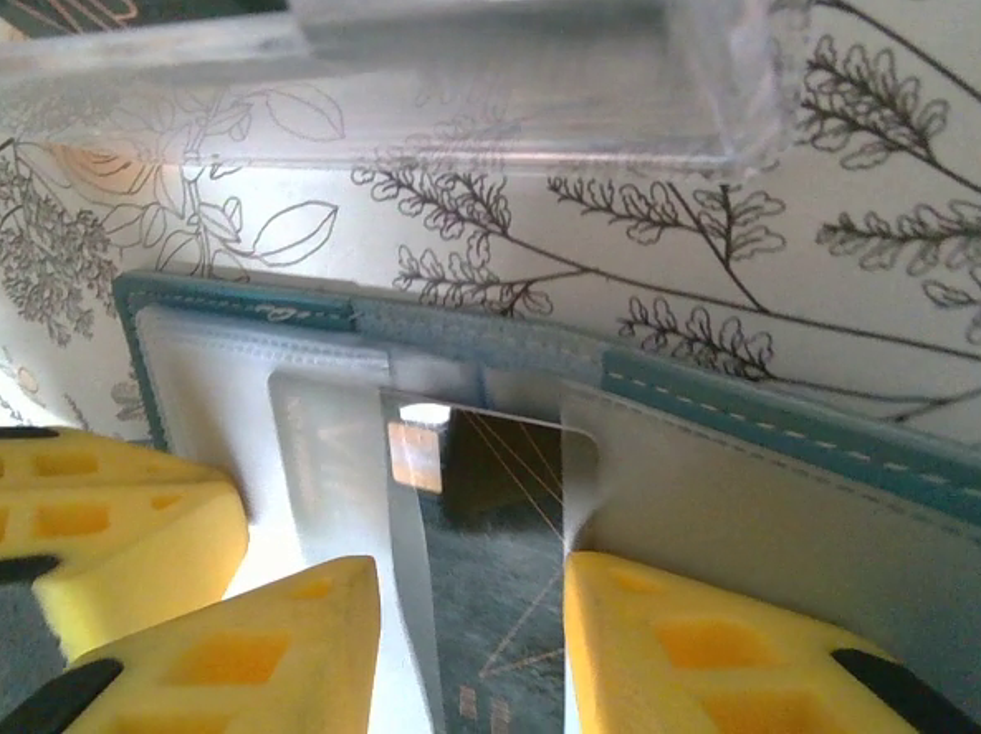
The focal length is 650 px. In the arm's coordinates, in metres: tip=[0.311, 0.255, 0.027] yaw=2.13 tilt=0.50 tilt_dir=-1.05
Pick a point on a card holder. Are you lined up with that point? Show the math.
Card holder: at (791, 420)
Going straight down, the gripper lands at: (490, 557)
Gap right in the image ≈ 0.036 m
Gap up in the image ≈ 0.032 m
Image right, in the arm's axes = (cos(yaw), sin(yaw)) = (cos(2.13), sin(2.13)) = (-0.531, 0.848)
Image up, in the arm's axes = (-sin(yaw), cos(yaw)) = (-0.848, -0.531)
Move = gap right · image right + gap up · image up = 0.036 · (-0.531, 0.848) + 0.032 · (-0.848, -0.531) = (-0.046, 0.014) m
Goal = tip + move = (0.311, 0.255) + (-0.046, 0.014) = (0.265, 0.269) m
Distance to move = √((-0.046)² + 0.014²) = 0.048 m
Lined up (within 0.02 m)? 0.048 ≥ 0.02, so no
